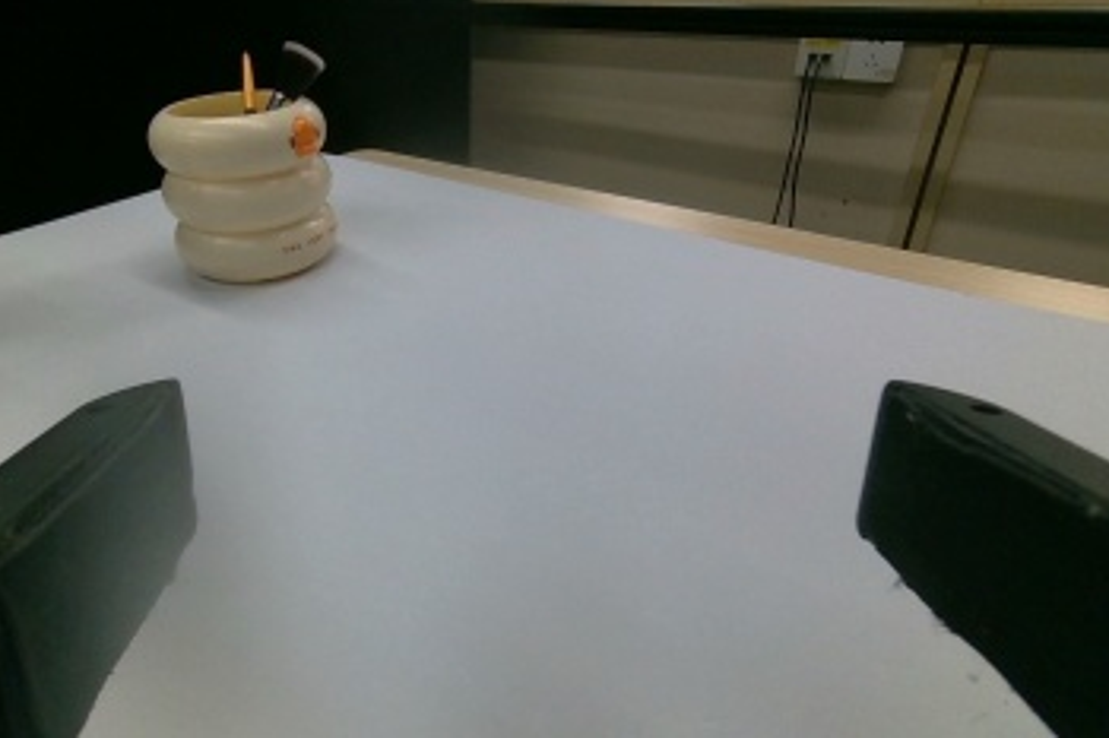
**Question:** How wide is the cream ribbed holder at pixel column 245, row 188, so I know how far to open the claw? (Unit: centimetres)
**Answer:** 9.8 centimetres

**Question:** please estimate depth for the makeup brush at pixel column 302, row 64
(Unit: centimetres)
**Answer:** 41.8 centimetres

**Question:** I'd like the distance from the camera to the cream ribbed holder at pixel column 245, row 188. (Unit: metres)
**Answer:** 0.388 metres

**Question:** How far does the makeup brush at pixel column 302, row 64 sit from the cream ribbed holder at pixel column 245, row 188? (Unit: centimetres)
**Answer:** 9.1 centimetres

